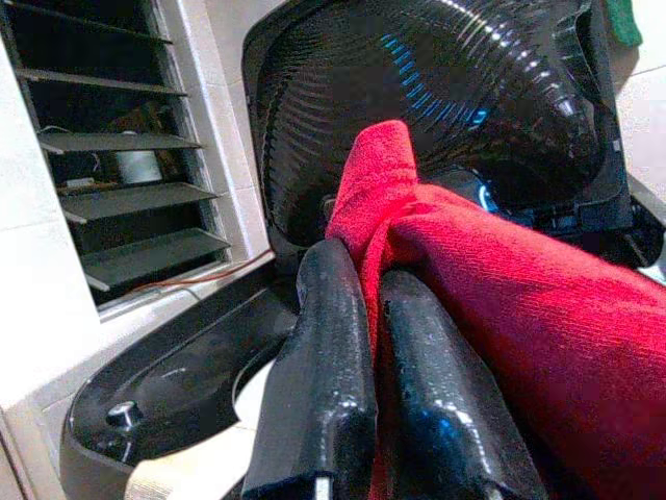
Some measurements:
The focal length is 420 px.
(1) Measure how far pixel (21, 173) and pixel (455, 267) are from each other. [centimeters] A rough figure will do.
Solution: 99 centimeters.
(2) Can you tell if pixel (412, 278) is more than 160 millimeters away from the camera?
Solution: No.
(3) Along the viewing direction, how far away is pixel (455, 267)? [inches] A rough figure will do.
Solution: 3 inches.
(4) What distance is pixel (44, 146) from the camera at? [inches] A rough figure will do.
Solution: 36 inches.
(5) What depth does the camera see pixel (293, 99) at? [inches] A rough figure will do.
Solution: 24 inches.
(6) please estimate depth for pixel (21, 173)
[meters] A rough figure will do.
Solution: 0.83 meters.
